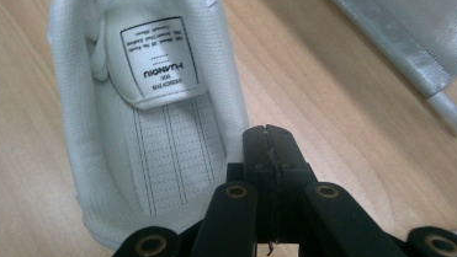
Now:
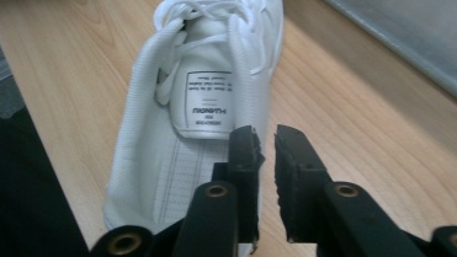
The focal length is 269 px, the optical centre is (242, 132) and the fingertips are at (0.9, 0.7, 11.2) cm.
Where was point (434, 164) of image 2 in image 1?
[375, 155]
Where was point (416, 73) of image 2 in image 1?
[373, 50]
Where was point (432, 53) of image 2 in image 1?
[393, 27]
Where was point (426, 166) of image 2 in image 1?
[367, 158]
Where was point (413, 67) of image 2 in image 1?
[370, 41]
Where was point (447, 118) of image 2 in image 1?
[397, 105]
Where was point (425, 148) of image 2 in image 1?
[369, 137]
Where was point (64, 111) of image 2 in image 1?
out of view
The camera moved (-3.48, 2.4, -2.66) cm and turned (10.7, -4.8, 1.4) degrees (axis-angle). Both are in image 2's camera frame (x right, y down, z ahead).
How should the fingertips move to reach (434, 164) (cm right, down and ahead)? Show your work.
Same point in image 1: (375, 155)
Lens distortion: small
With the camera's turn undone = (375, 155) rotated by (-10.7, 4.8, -1.4) degrees = (411, 206)
Shift in y = 206 - 164 = 42 px
Pixels from centre = 206 - 132 = 74 px
Depth = (focal length × move down - pixels from centre × move ahead) / shift = (269 × 2.4 - 74 × (-2.66)) / 42 = (645.6 - (-196.84)) / 42 = 842.44 / 42 = 20.1 cm
Right of the camera ≈ 14.5 cm
Down from the camera ≈ 2.4 cm
From the fingertips = (right, down, depth) - fingertips = (14.5, 2.4, 20.1) - (0.9, 0.7, 11.2) = (13.6, 1.7, 8.9) cm
Would closing now pinch that exact spot? no
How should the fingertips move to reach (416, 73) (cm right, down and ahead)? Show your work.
Same point in image 1: (373, 50)
Lens distortion: small
With the camera's turn undone = (373, 50) rotated by (-10.7, 4.8, -1.4) degrees = (395, 97)
Shift in y = 97 - 73 = 24 px
Pixels from centre = 97 - 132 = -35 px
Depth = (focal length × move down - pixels from centre × move ahead) / shift = (269 × 2.4 - (-35) × (-2.66)) / 24 = (645.6 - 93.1) / 24 = 552.5 / 24 = 23.0 cm
Right of the camera ≈ 15.1 cm
Down from the camera ≈ -5.1 cm
From the fingertips = (right, down, depth) - fingertips = (15.1, -5.1, 23.0) - (0.9, 0.7, 11.2) = (14.2, -5.8, 11.8) cm
Would closing now pinch that exact spot? no
